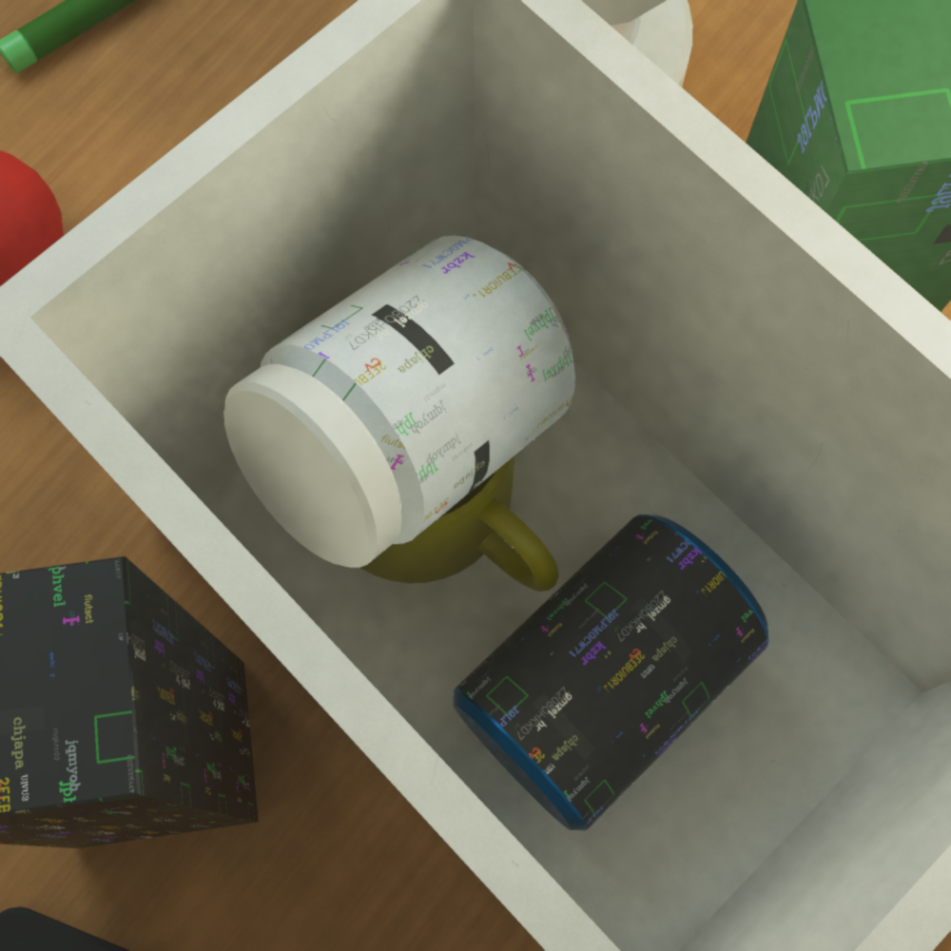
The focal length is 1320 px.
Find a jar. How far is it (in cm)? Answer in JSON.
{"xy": [401, 399], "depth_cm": 40.7}
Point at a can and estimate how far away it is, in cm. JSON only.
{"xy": [613, 668], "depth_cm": 48.7}
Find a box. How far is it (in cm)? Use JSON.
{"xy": [115, 711], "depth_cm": 36.2}
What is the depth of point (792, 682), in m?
0.559
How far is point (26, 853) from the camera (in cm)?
54.3
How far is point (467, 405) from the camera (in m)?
0.420
